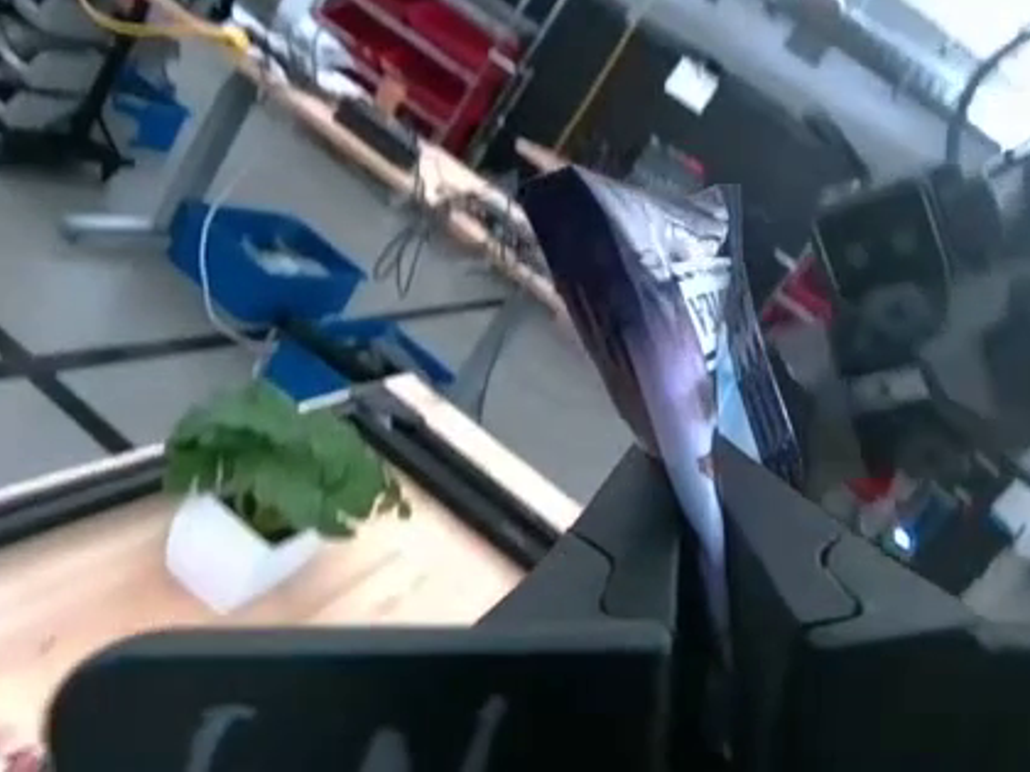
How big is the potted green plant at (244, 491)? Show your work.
True size ~ 12.4 cm
Edges: (171, 532), (356, 431)
Size in pixels = sqrt((356 - 171)**2 + (532 - 431)**2) = 211 px
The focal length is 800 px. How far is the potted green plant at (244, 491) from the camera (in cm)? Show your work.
Depth = focal length * true size / size in pixels = 800 * 12.4 / 211 = 47.0 cm
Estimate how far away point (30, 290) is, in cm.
208.5
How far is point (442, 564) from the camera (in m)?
0.657
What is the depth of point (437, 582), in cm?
63.4
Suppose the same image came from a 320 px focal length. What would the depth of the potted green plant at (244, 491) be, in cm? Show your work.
Depth = focal length * true size / size in pixels = 320 * 12.4 / 211 = 18.8 cm
